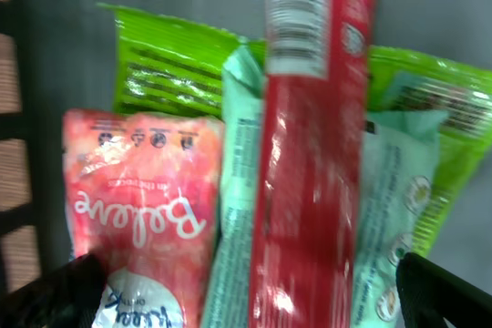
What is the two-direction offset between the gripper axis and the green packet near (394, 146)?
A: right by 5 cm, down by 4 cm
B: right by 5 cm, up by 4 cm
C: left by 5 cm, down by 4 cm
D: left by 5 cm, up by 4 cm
B: right by 5 cm, up by 4 cm

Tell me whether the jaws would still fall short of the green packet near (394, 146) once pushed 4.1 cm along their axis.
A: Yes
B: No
B: No

